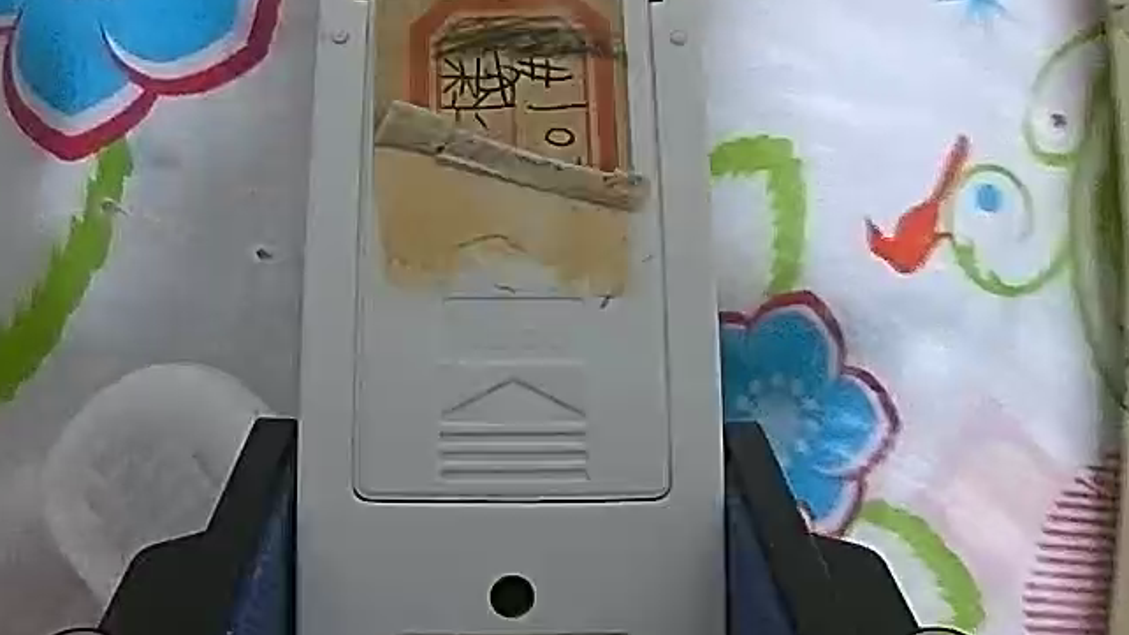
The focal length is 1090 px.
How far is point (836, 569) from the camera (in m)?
0.089
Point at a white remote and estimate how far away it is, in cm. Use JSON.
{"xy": [510, 328], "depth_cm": 11.0}
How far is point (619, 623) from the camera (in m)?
0.101
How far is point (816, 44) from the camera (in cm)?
20.9
